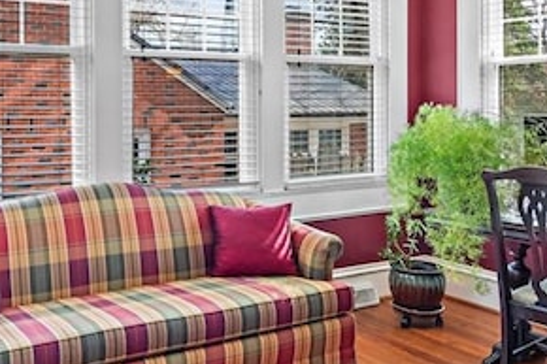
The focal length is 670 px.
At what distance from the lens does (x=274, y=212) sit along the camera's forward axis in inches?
140

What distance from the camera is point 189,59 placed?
3.88m

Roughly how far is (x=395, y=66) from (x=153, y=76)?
197 centimetres

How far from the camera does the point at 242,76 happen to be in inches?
164

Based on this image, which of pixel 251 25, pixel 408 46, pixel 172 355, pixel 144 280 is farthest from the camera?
pixel 408 46

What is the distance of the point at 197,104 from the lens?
3.97m

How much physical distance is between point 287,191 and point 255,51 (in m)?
0.92

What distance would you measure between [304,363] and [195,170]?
1.32 metres

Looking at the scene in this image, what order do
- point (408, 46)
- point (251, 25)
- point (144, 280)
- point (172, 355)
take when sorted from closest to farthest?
point (172, 355)
point (144, 280)
point (251, 25)
point (408, 46)

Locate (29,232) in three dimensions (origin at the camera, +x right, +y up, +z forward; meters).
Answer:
(-1.13, -0.24, 2.99)

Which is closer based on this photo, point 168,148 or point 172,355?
point 172,355

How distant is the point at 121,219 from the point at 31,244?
0.49 meters

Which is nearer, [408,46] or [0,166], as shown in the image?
[0,166]

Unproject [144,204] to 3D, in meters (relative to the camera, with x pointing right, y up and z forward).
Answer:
(-0.67, -0.12, 3.41)

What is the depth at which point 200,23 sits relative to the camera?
12.9 feet

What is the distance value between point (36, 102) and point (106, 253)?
2.85 ft

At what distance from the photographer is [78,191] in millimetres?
3252

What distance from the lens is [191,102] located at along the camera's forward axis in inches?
155

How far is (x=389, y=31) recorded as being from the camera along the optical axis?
16.1 feet

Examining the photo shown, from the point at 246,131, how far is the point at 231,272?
3.69ft

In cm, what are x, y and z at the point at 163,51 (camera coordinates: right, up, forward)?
(-63, 75, 375)

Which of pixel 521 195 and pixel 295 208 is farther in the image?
pixel 295 208

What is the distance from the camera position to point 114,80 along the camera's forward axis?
354 centimetres
